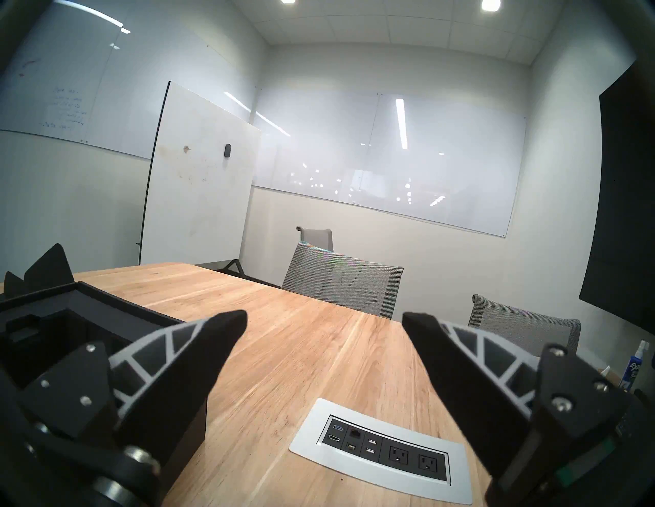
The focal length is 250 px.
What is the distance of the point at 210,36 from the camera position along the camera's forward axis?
2.021 meters

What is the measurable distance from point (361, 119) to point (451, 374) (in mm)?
2851

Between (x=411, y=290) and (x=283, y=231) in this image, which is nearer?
(x=411, y=290)

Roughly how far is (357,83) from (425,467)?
3063mm

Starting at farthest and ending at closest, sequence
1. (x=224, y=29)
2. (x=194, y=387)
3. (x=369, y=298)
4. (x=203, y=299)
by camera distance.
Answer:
(x=224, y=29) > (x=369, y=298) > (x=203, y=299) > (x=194, y=387)

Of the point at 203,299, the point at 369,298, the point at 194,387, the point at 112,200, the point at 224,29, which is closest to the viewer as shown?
the point at 194,387

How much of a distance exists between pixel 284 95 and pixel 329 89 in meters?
0.553

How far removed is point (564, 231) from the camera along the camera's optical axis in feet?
4.132

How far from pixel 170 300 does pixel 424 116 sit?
2.648 m

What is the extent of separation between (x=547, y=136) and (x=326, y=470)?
244.6 cm

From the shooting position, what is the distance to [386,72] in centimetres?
243.1

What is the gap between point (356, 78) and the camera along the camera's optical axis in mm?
2539

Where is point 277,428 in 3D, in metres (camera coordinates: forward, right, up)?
(0.316, -0.064, -0.254)

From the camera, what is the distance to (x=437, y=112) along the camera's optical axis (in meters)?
2.299

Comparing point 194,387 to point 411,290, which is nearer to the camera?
point 194,387

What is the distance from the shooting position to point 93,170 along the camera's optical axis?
1.469m

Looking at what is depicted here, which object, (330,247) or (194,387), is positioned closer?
(194,387)

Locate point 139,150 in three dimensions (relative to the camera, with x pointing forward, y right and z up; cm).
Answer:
(177.5, -147.3, 76.3)

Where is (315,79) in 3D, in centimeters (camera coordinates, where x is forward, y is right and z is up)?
(268.6, -9.9, 191.3)

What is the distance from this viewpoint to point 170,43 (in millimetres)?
1692

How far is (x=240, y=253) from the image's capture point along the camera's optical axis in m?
3.078

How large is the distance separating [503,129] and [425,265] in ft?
4.971

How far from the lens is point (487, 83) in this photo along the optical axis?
211.8 cm
